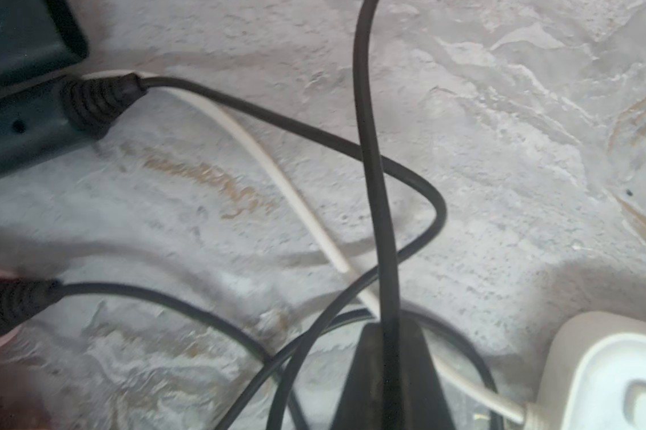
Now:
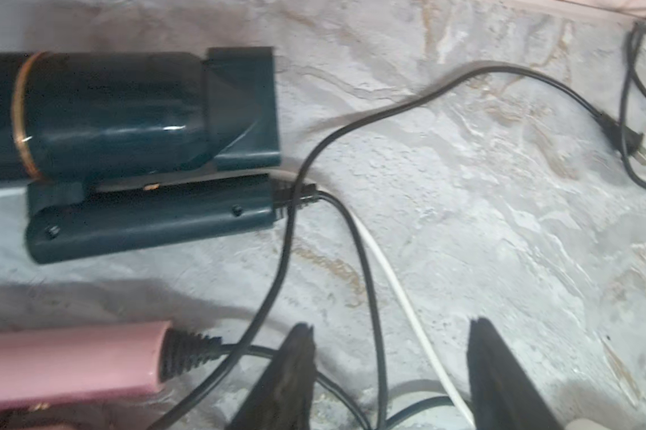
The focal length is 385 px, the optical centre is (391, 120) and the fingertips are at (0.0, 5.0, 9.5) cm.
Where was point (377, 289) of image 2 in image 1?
[260, 190]
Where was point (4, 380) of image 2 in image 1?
out of view
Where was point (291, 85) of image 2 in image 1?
out of view
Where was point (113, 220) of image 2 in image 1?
out of view
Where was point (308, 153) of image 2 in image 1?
[143, 41]
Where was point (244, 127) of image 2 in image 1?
out of view
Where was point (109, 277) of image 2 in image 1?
out of view
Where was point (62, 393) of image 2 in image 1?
out of view
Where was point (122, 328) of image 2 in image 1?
out of view
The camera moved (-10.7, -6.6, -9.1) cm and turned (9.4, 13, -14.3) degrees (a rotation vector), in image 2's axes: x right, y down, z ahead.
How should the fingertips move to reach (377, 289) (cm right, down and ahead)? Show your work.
In image 1: (260, 190)
Lens distortion: small
Without the rotation = (260, 190) rotated by (-9.4, -13, 14.3) degrees = (120, 217)
Disparity in x = 120 − 377 = -257 px
Pixels from centre = 120 − 391 = -271 px
Depth = (focal length × move right − pixels from centre × move ahead) ÷ disparity = (385 × (-10.7) − (-271) × (-9.1)) ÷ (-257) = (-4119.5 − 2466.1) ÷ (-257) = -6585.6 ÷ (-257) = 25.6 cm
Right of the camera ≈ -0.9 cm
Down from the camera ≈ 10.6 cm
Offset = (right, down, depth) − fingertips = (-0.9, 10.6, 25.6) − (0.0, 5.0, 9.5) = (-0.9, 5.6, 16.1) cm
Is that point where the fingertips would close? no
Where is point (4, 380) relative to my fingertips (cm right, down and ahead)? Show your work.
In image 1: out of view, so can't triangulate
Depth by eye ≈ 17.8 cm
Right of the camera ≈ -18.0 cm
Down from the camera ≈ 11.3 cm
Offset = (right, down, depth) − fingertips = (-18.0, 11.3, 17.8) − (0.0, 5.0, 9.5) = (-18.0, 6.3, 8.3) cm
Is that point where the fingertips would close? no
